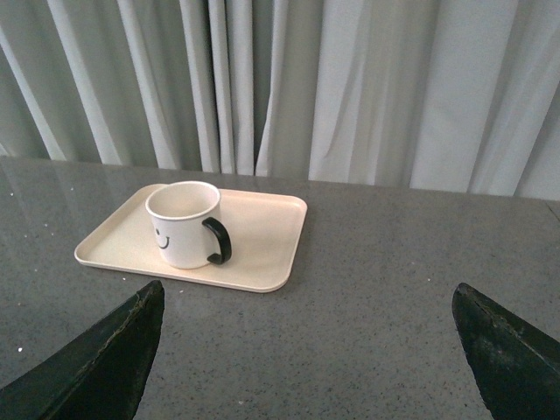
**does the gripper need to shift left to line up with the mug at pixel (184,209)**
Yep.

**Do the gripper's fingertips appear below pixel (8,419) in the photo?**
Nope.

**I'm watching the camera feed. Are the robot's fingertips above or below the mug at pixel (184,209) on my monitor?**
Below.

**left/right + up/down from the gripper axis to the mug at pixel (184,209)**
Left: 14.5 cm, down: 17.1 cm.

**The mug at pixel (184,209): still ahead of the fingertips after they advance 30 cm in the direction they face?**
Yep.

